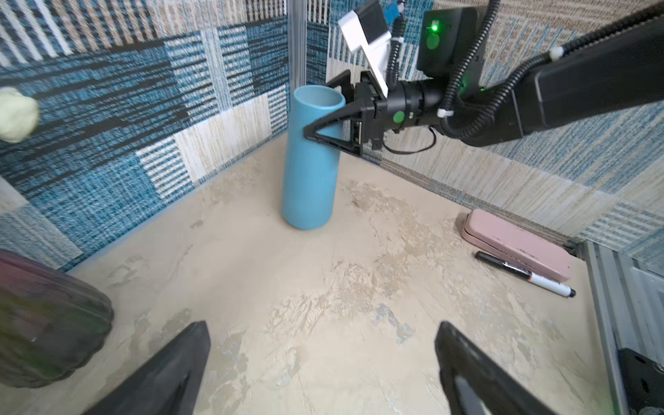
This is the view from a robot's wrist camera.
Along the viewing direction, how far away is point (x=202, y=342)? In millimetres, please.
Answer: 90 millimetres
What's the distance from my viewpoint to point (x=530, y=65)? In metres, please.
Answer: 0.230 metres
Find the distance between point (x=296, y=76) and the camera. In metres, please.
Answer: 0.634 metres
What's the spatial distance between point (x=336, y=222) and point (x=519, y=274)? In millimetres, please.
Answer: 328 millimetres
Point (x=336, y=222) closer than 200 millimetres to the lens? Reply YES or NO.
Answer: NO
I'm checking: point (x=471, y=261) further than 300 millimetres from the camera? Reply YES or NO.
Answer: YES
